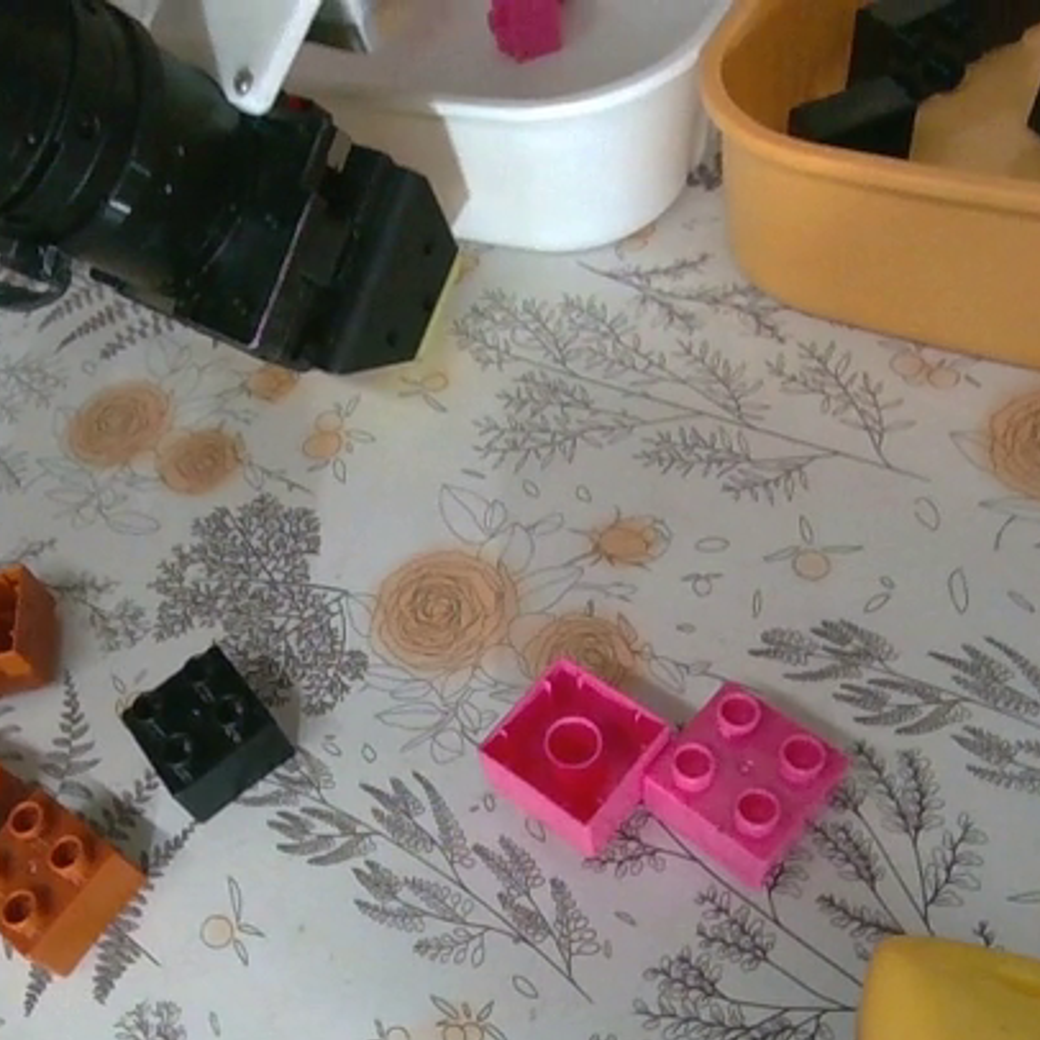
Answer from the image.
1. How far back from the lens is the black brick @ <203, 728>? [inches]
About 10.0 in
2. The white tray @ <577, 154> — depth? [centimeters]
About 30.4 cm
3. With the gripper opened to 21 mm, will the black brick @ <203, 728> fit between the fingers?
No
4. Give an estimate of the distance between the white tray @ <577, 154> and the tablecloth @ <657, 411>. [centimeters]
About 8.2 cm
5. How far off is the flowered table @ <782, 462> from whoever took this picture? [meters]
About 0.281 m
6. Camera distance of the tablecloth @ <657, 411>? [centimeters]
About 30.1 cm
